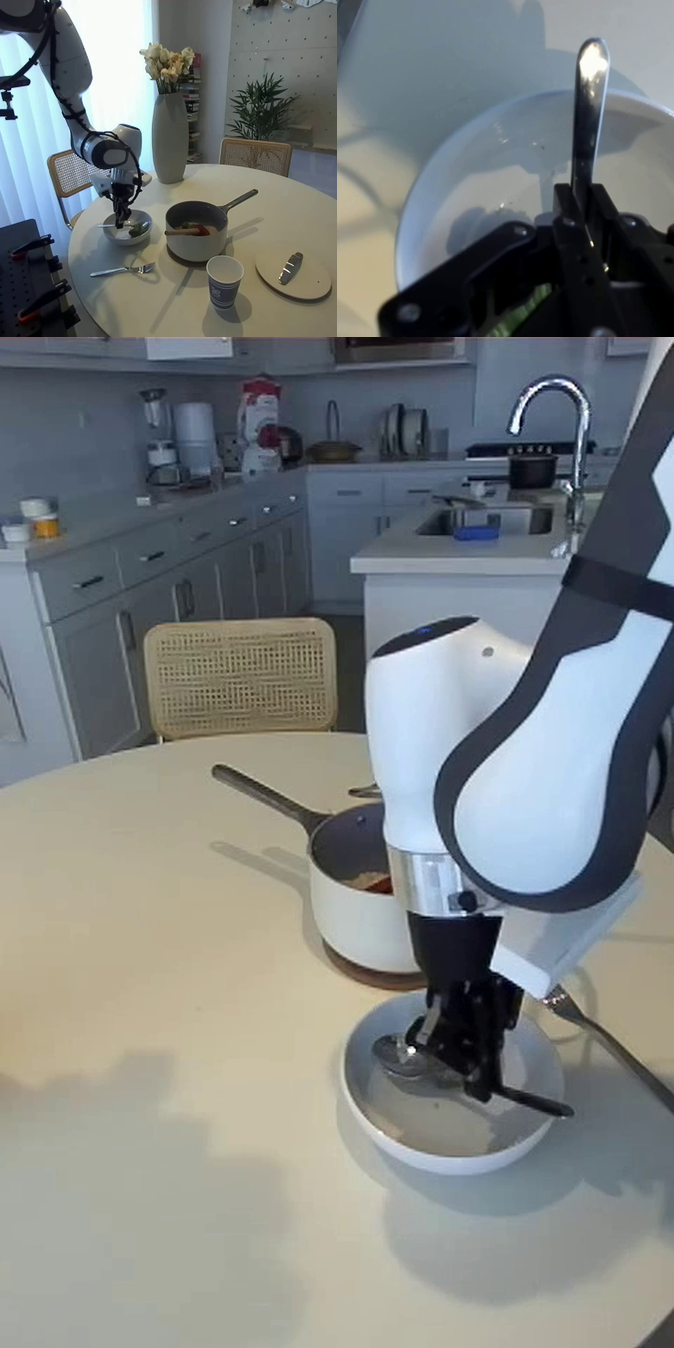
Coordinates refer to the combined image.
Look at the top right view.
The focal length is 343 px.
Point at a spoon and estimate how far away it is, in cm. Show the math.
Location: (588, 102)
Opposite edges: (573, 124), (600, 127)
Apparent size = √((600 - 573)² + (127 - 124)²) = 27 px
True size ≈ 1.2 cm
Distance = focal length · true size / apparent size = 343 · 1.2 / 27 = 15.2 cm
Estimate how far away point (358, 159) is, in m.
0.218
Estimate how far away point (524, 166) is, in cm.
21.3
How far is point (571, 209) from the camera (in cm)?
14.0
